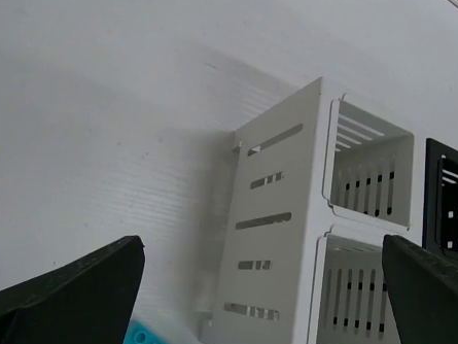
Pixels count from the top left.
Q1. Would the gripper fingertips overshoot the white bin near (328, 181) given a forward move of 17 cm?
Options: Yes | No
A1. Yes

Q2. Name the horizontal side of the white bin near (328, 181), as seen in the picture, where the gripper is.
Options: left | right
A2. left

